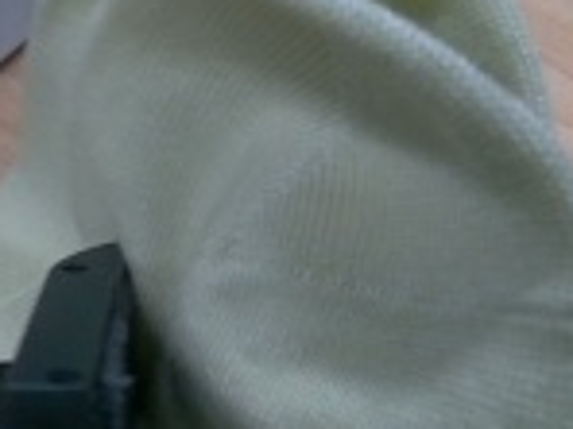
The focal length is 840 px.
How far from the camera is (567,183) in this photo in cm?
6.6

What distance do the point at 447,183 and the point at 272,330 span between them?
20 mm

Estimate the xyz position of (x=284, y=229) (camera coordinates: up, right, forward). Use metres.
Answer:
(-0.001, 0.000, 0.076)

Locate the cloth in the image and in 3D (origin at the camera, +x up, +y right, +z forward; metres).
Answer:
(334,272), at (-0.005, 0.004, 0.074)

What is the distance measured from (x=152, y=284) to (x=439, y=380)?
1.24 inches

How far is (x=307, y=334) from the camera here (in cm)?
7.4

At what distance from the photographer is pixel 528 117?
0.221 feet

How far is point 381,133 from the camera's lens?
0.072 meters

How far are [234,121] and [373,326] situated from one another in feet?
0.076

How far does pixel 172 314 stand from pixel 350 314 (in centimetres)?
1.9

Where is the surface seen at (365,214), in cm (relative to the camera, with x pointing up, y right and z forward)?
(0.0, 0.6, 7.2)

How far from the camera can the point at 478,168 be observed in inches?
2.68

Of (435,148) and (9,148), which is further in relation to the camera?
(9,148)

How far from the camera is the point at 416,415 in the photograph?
0.069 metres

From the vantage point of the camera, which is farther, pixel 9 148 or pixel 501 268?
pixel 9 148

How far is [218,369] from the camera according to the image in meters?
0.076

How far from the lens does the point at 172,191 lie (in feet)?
0.278
